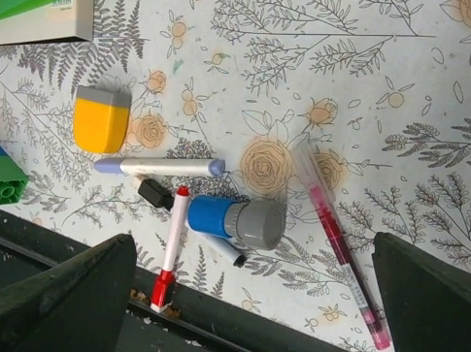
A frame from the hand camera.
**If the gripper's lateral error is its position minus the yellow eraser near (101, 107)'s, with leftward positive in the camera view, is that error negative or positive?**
negative

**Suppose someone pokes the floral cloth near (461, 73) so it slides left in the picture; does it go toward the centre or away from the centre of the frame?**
toward the centre

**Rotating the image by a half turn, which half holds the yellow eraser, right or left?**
right

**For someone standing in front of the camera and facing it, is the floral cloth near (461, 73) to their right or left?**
left

